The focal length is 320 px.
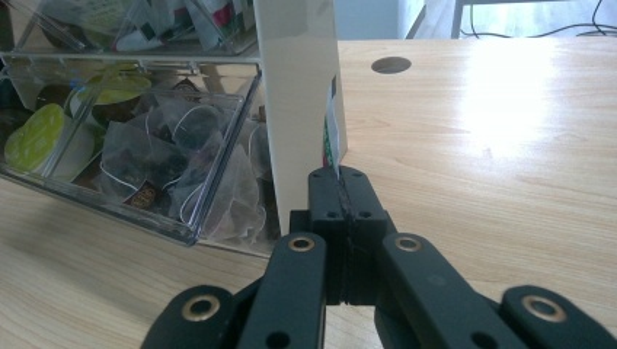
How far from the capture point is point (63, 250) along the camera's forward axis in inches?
10.24

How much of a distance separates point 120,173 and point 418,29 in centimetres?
225.9

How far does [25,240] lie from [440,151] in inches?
14.61

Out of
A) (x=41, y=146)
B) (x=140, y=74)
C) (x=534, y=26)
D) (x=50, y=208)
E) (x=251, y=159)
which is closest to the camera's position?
(x=251, y=159)

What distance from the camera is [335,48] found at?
9.03 inches

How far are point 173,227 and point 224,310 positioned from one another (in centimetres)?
10.9

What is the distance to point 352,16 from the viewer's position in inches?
66.59

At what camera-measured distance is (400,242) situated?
0.233ft

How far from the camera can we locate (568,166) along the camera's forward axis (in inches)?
9.23

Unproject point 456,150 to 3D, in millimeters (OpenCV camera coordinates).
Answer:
(126, -20, 268)

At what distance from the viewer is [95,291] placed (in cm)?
22.5

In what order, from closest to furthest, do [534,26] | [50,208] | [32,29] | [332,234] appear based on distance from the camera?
[332,234] → [32,29] → [50,208] → [534,26]

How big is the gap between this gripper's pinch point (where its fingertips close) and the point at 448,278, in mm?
58

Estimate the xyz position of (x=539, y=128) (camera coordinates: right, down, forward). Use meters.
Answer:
(0.199, -0.039, 0.270)

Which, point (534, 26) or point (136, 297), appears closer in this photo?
point (136, 297)

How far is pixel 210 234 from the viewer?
0.153m

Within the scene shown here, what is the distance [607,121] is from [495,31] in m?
1.967

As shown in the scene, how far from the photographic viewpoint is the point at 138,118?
23.1cm

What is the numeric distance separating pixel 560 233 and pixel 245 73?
0.214 m

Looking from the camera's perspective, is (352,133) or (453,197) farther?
(352,133)

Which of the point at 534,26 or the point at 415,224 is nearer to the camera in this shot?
the point at 415,224

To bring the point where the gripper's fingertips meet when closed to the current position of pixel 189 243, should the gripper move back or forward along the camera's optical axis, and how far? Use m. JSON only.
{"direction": "forward", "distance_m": 0.029}

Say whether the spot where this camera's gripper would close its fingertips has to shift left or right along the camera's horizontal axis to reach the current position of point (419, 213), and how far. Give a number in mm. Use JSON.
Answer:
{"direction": "right", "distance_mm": 72}

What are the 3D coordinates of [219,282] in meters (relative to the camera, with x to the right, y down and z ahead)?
(-0.060, 0.074, 0.215)

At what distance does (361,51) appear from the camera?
1.477 ft

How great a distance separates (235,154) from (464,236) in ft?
0.516

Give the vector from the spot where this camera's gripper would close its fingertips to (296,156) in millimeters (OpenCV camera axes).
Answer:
(-16, -18, 90)
